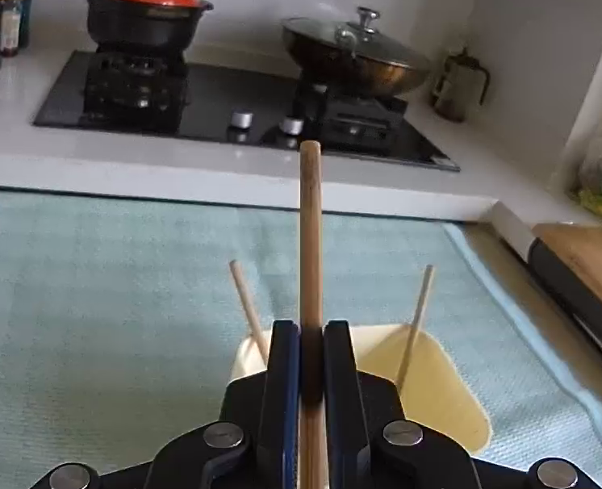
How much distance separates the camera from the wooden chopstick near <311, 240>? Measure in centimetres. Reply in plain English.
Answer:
14.1 cm.
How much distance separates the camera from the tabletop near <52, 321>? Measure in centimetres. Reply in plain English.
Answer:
44.7 cm.
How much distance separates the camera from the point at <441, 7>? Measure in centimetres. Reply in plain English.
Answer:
119.1 cm.
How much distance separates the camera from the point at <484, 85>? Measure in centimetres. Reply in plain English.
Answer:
116.7 cm.
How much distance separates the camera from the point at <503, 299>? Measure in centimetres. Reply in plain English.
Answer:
68.8 cm.
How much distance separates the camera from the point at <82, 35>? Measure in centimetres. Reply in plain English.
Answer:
99.1 cm.
